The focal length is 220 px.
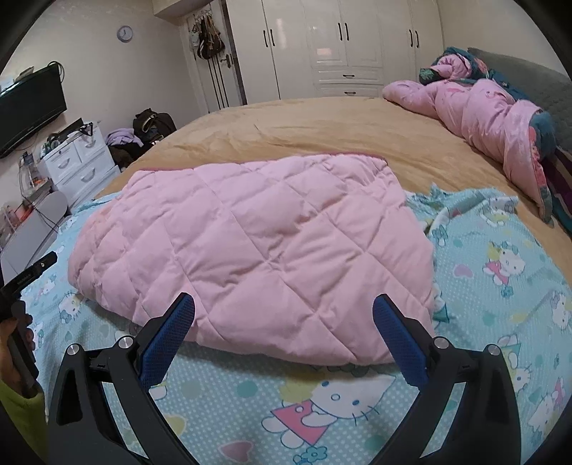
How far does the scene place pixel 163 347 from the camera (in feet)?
0.230

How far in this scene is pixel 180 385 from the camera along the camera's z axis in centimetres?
17.7

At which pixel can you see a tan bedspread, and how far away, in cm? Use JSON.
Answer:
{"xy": [322, 129], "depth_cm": 71.0}

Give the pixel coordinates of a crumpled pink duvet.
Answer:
(482, 114)

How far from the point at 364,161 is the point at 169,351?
1.036 feet

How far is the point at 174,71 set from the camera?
207.5cm

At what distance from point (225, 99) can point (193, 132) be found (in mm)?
2084

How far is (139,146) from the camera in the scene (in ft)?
4.544

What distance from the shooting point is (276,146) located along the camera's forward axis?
611 millimetres

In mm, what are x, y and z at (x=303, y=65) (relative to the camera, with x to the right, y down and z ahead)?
(202, -1825, 1832)

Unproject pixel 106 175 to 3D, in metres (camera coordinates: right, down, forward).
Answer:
(-1.324, -0.444, 1.184)

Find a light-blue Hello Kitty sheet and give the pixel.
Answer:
(493,273)

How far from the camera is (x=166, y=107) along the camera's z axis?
213.4cm

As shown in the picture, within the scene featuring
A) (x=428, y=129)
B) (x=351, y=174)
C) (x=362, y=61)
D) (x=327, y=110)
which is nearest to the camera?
(x=351, y=174)

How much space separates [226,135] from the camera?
0.825 m

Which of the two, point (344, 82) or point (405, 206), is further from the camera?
point (344, 82)

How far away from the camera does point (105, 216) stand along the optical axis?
0.962ft

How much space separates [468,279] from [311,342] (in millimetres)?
236

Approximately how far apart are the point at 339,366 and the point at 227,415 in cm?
12.2

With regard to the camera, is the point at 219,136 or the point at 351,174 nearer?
the point at 351,174

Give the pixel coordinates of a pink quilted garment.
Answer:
[258, 247]
